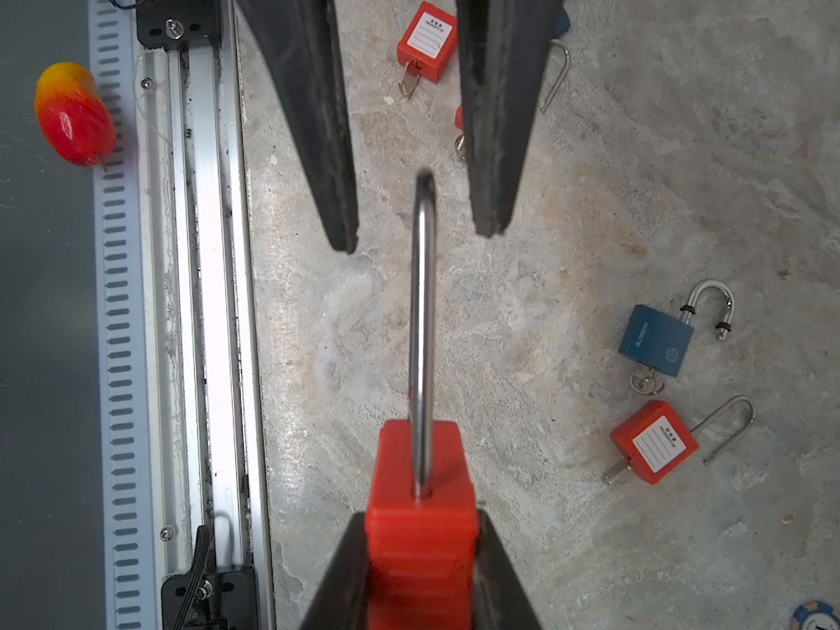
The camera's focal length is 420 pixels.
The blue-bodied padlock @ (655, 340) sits 12.7 in from the camera.
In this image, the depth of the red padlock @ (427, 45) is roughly 13.6 in.
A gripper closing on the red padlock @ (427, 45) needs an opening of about 1.7 in.
